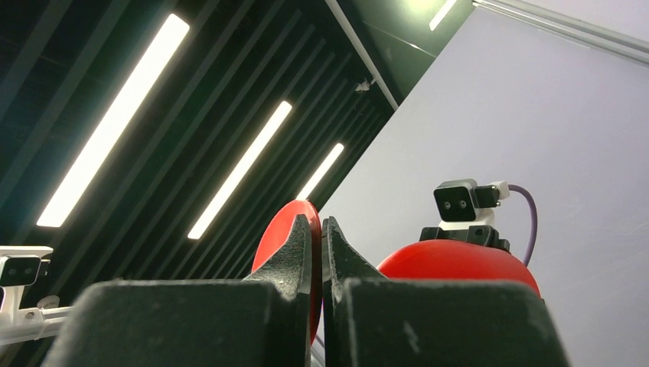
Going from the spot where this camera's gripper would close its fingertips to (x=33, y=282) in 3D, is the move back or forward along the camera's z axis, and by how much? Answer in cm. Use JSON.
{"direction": "forward", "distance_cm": 33.2}

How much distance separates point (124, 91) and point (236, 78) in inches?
24.15

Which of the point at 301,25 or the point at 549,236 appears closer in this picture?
the point at 549,236

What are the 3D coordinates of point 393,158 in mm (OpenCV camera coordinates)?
(191, -70, 892)

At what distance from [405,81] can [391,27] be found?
2.570 feet

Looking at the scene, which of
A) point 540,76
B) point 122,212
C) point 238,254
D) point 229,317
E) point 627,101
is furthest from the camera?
point 238,254

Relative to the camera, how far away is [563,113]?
729 millimetres

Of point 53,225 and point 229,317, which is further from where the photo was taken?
point 53,225

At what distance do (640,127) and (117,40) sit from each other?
6.040 feet

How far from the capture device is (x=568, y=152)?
71.2 centimetres

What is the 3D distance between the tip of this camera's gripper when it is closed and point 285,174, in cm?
264.6

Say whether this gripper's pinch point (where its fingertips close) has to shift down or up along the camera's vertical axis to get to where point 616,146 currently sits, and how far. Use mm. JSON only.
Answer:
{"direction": "up", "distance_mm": 96}

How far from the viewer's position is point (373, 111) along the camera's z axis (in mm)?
3154

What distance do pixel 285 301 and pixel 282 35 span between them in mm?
2084

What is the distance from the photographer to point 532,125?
2.471ft

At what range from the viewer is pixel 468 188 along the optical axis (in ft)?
1.115

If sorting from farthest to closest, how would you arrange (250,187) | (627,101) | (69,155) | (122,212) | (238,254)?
(238,254), (250,187), (122,212), (69,155), (627,101)

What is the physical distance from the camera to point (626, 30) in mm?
673

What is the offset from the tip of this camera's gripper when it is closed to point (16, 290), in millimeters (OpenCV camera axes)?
(-443, 137, 328)

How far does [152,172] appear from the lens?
1.887 metres

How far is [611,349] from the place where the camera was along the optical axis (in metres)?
0.622

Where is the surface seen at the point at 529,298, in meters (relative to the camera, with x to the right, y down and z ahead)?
(0.021, 0.012, 0.033)

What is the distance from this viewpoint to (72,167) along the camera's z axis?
1.529 metres

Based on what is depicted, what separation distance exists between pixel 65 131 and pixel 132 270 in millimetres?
1040

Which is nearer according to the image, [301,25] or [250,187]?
[301,25]

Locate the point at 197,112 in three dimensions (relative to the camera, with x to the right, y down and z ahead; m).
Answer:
(-0.705, -0.403, 1.848)

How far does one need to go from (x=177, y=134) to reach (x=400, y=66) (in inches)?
61.95
